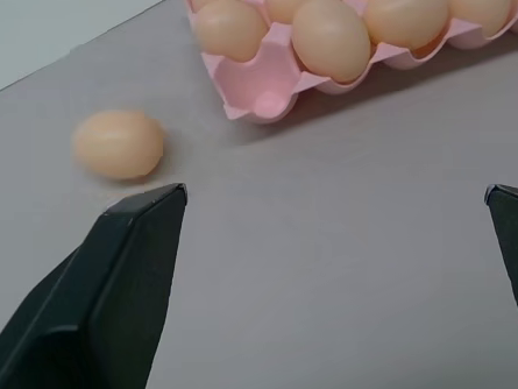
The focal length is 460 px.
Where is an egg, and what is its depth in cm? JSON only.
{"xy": [331, 41], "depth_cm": 23.7}
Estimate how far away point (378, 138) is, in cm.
24.9
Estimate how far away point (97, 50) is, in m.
0.32
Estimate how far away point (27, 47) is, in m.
0.33
